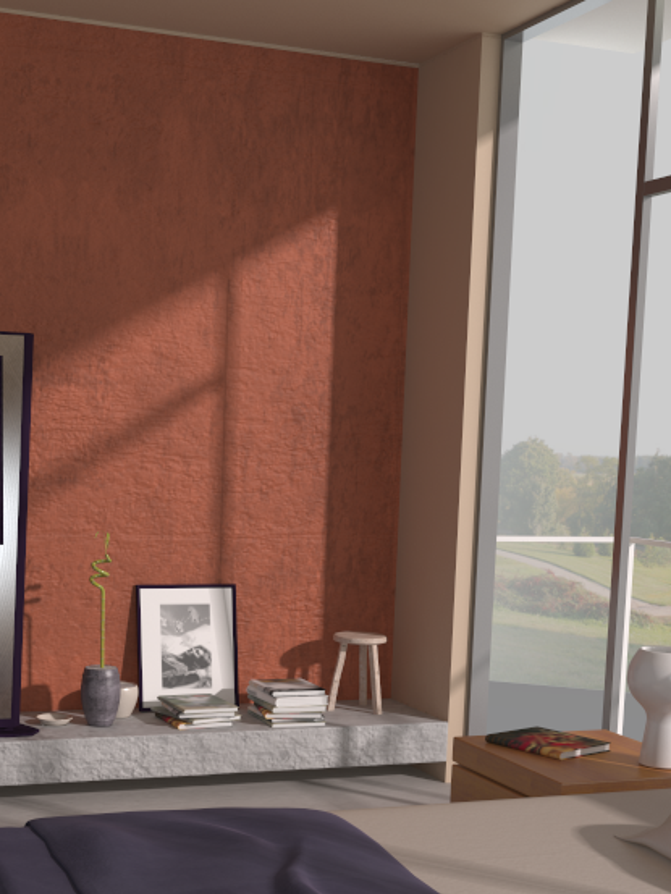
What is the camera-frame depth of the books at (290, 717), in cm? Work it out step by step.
Edges: (250, 712), (325, 718)
Physical span across the line of sight: about 32.7 cm
Span in pixels = sqrt((325 - 250)^2 + (718 - 712)^2) = 75 px
Focal length: about 1430 px
Distance = focal length * physical span / span in pixels = 1430 * 32.7 / 75 = 623.5 cm
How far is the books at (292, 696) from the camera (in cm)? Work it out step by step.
Edges: (246, 691), (327, 698)
Physical span across the line of sight: about 35.1 cm
Span in pixels = sqrt((327 - 246)^2 + (698 - 691)^2) = 81 px
Distance = focal length * physical span / span in pixels = 1430 * 35.1 / 81 = 619.7 cm
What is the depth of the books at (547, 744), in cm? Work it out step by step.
Edges: (492, 733), (603, 753)
Physical span across the line of sight: about 34.3 cm
Span in pixels = sqrt((603 - 492)^2 + (753 - 733)^2) = 113 px
Distance = focal length * physical span / span in pixels = 1430 * 34.3 / 113 = 434.1 cm
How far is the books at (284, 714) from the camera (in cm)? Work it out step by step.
Edges: (254, 710), (324, 718)
Physical span across the line of sight: about 30.2 cm
Span in pixels = sqrt((324 - 254)^2 + (718 - 710)^2) = 70 px
Distance = focal length * physical span / span in pixels = 1430 * 30.2 / 70 = 616.9 cm
